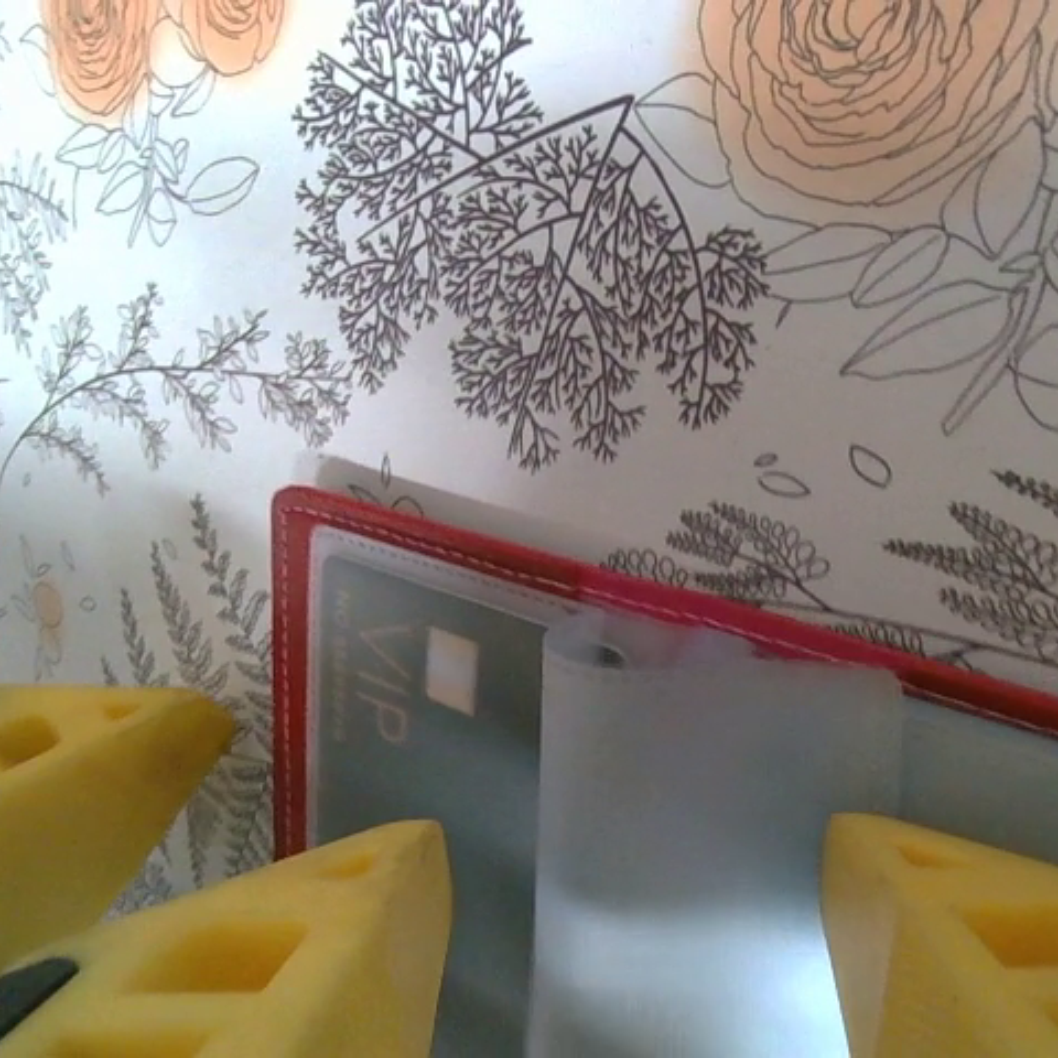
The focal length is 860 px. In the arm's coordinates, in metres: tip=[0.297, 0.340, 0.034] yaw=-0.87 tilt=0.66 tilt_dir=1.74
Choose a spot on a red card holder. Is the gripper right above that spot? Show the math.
Red card holder: at (303, 508)
Going straight down, the gripper lands at: (641, 852)
Error right in the picture: about -0.070 m
Error up in the picture: about 0.034 m
Picture right, in the arm's axes = (cos(yaw), sin(yaw)) = (cos(-0.87), sin(-0.87)) = (0.645, -0.764)
Picture up, in the arm's axes = (-sin(yaw), cos(yaw)) = (0.764, 0.645)
Move = error right * picture right + error up * picture up = -0.070 * (0.645, -0.764) + 0.034 * (0.764, 0.645) = (-0.019, 0.075) m
Goal = tip + move = (0.297, 0.340) + (-0.019, 0.075) = (0.278, 0.415) m
Distance to move = sqrt((-0.019)^2 + 0.075^2) = 0.077 m
Lined up (within 0.02 m)? 0.077 >= 0.02, so no
